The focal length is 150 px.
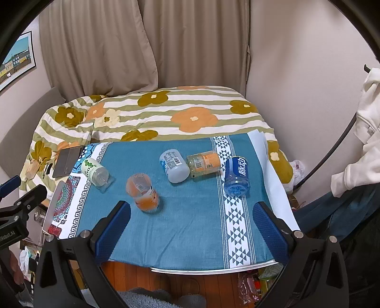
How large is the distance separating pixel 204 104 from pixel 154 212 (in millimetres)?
890

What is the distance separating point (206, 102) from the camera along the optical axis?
1031 millimetres

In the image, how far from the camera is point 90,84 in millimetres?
1145

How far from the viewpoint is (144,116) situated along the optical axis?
942 millimetres

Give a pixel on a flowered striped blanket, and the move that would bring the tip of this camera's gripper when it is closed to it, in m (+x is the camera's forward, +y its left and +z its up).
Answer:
(166, 111), offset (0.834, 0.166, 0.383)

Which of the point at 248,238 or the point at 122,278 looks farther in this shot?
the point at 122,278

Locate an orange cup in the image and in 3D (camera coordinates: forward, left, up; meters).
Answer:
(142, 192), at (0.273, 0.093, -0.060)

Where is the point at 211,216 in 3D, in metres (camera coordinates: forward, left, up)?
(0.324, -0.049, -0.129)

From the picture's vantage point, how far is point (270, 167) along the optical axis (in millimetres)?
338

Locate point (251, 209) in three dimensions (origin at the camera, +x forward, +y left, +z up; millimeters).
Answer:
(327, -151, -119)

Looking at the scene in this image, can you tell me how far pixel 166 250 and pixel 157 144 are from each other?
0.347 meters

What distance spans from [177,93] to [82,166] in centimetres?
96.4

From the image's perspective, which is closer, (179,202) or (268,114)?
(179,202)

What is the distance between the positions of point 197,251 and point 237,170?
0.207 metres

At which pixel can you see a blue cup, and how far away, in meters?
[236,175], 0.325 meters

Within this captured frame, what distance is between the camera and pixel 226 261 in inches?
9.85

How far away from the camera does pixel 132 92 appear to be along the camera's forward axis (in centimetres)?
126.2

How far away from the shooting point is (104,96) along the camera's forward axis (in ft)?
4.307

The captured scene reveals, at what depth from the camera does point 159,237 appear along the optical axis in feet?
0.958

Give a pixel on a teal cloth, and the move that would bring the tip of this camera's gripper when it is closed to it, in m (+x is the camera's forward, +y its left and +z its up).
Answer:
(190, 225), offset (0.183, 0.001, -0.109)

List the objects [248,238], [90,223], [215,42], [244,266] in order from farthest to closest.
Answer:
[215,42] → [90,223] → [248,238] → [244,266]

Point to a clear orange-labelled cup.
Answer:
(204,163)

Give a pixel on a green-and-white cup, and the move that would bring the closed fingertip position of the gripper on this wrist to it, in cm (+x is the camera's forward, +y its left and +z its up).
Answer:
(95, 172), offset (21.5, 26.6, 0.7)
